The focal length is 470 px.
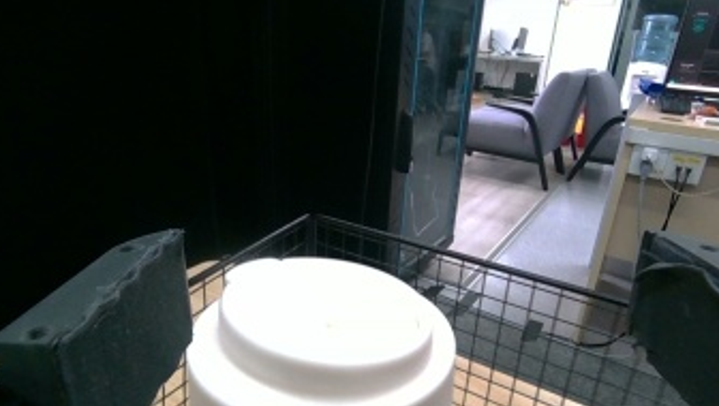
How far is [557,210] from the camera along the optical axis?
2.67 meters

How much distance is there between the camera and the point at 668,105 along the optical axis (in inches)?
55.13

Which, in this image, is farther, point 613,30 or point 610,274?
point 613,30

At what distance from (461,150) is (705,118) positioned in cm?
87.9

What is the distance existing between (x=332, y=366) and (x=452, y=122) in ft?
5.87

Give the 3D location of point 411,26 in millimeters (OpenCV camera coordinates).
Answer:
(147, -494, 1314)

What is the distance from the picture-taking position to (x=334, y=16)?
4.235ft

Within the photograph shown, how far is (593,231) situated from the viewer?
7.778 feet

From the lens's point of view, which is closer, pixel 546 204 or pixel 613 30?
pixel 546 204

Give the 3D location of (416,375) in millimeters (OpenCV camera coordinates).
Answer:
(16, 48, 126)

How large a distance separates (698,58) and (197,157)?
62.21 inches

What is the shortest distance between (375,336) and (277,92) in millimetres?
1325

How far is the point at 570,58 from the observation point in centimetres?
450.4

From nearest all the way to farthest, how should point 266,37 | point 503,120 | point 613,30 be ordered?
point 266,37 < point 503,120 < point 613,30

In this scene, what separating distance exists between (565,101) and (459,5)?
1924 mm

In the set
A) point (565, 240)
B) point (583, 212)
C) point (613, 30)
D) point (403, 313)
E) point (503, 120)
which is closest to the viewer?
point (403, 313)

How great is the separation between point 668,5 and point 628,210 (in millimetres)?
3663

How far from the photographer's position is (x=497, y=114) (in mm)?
3210

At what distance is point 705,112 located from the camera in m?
1.31

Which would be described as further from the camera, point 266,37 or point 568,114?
point 568,114

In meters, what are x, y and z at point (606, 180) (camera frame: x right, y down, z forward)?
(1.782, -0.162, 3.309)

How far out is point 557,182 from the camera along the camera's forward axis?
3.23 metres

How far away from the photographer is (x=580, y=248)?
2145 millimetres
